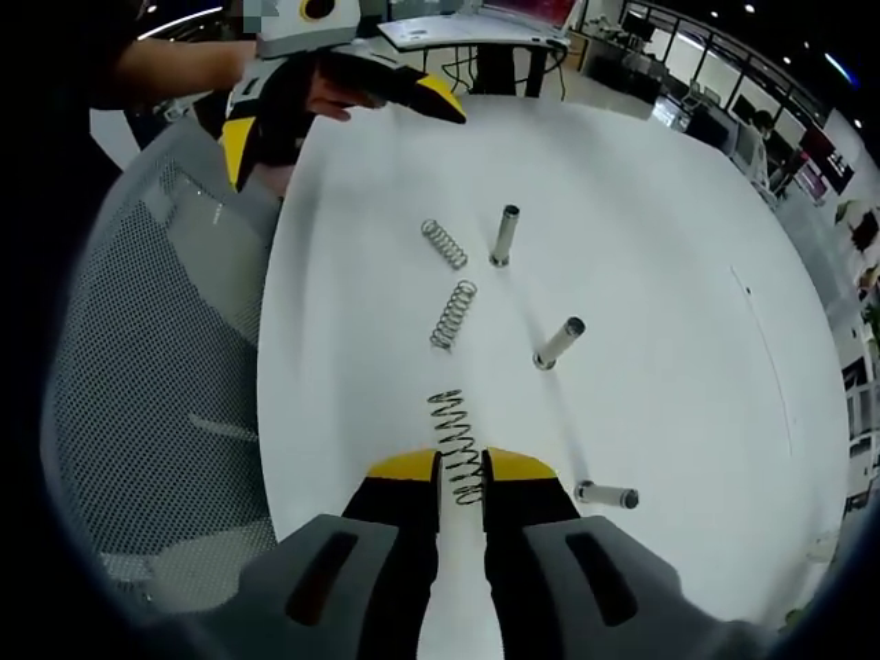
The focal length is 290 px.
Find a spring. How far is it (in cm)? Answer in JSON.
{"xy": [450, 250], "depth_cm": 23.5}
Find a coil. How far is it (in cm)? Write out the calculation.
Position in the image: (450, 322)
Opposite edges: (438, 347), (470, 282)
Size in the image = √((470 - 438)² + (347 - 282)²) = 72 px
Physical size ≈ 5.5 cm
Distance from the camera = focal length × physical size / size in the image = 290 × 5.5 / 72 = 22.2 cm
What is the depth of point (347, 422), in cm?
17.8
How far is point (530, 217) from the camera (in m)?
0.27
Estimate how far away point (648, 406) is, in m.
0.19
